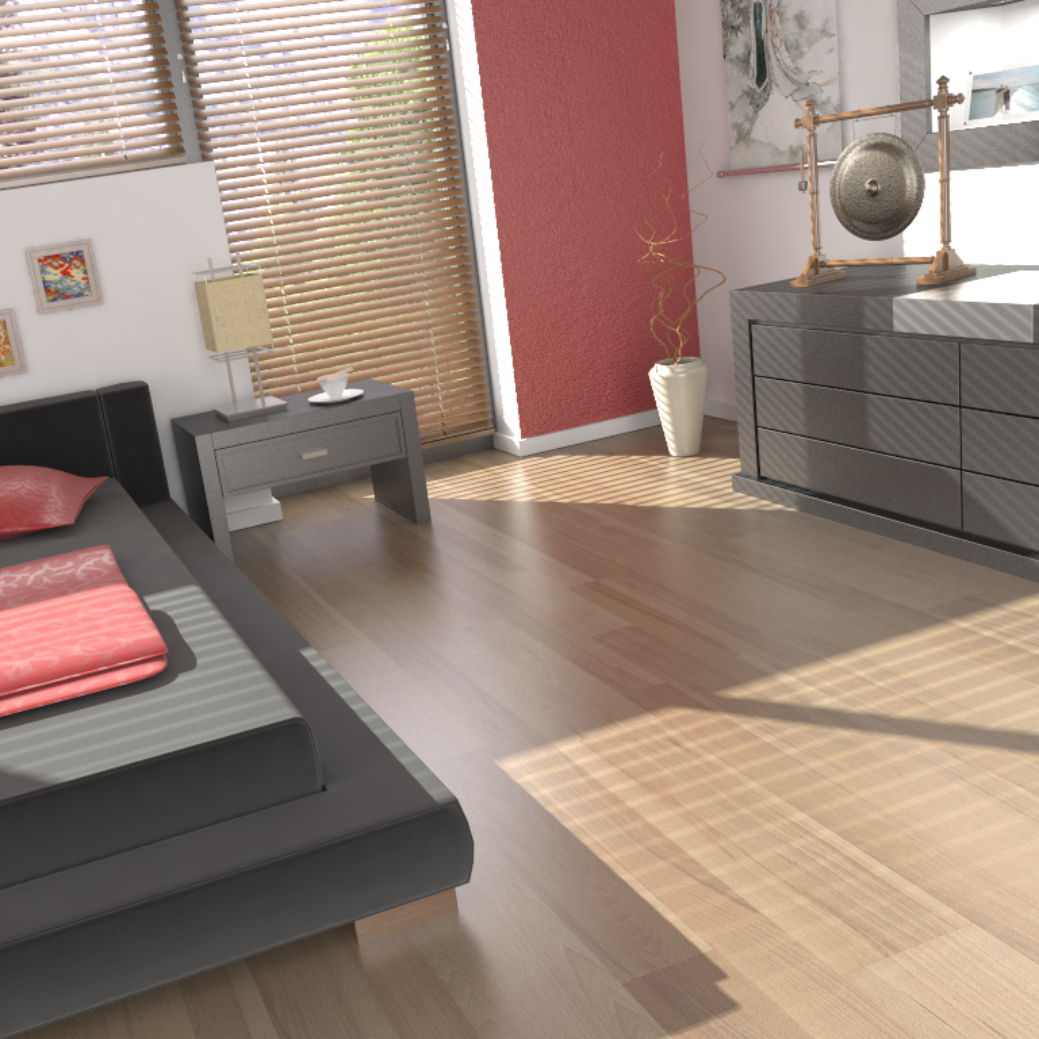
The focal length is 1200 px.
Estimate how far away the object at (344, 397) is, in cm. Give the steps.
Endpoints: (307, 401), (363, 392)
Actual span ≈ 17.8 cm
Span in the image = √((363 − 307)² + (401 − 392)²) = 57 px
Distance from the camera = focal length × actual span ÷ span in the image = 1200 × 17.8 ÷ 57 = 374.7 cm
